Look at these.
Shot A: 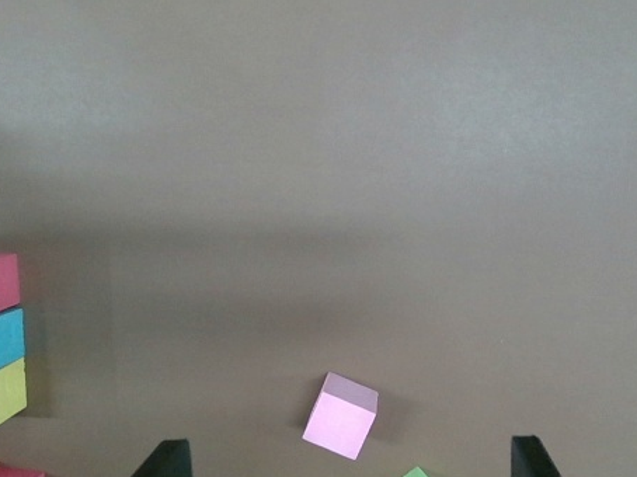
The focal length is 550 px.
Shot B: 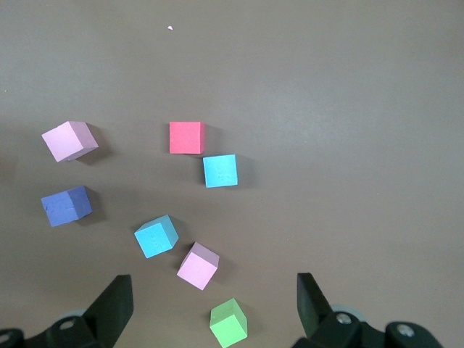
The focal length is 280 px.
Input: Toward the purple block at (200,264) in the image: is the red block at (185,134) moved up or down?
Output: down
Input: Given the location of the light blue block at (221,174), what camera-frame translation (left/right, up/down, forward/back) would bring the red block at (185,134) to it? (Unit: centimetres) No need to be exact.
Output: right: 7, down: 8, forward: 1
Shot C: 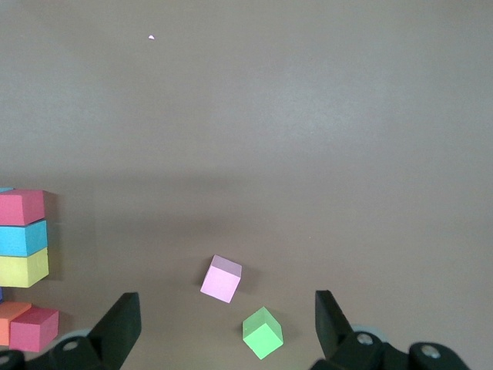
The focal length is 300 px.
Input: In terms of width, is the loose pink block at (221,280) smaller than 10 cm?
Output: yes
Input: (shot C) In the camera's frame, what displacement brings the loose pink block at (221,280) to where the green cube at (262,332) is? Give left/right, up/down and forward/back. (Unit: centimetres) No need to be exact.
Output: right: 8, down: 11, forward: 1
